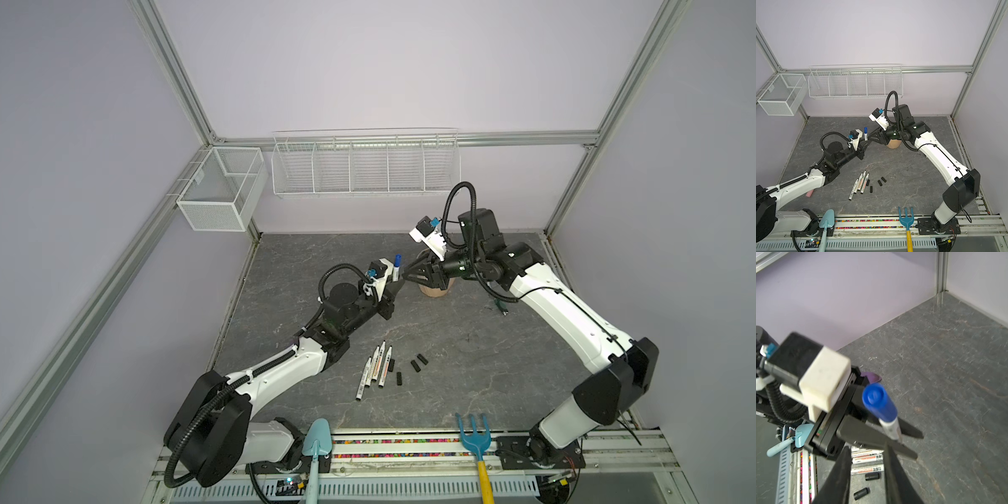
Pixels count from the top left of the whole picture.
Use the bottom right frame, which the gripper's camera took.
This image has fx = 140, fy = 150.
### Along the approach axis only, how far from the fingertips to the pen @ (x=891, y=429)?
0.023 m.

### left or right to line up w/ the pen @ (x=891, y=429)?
Right.

